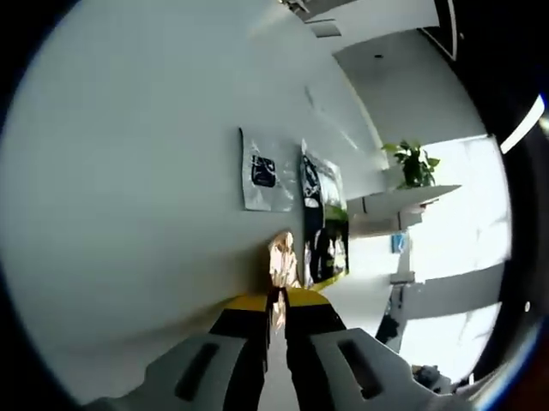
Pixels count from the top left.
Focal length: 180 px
[request] Taking 80 cm as the threshold, is pixel <411, 303> beyond it from the camera? Answer yes or no.
[reply] yes
[request] Estimate the distance from the camera to pixel <274, 266>.
[reply] around 11.5 cm
[request] Quick check: how far is pixel <335, 192> from pixel <411, 303>?
[reply] around 265.1 cm
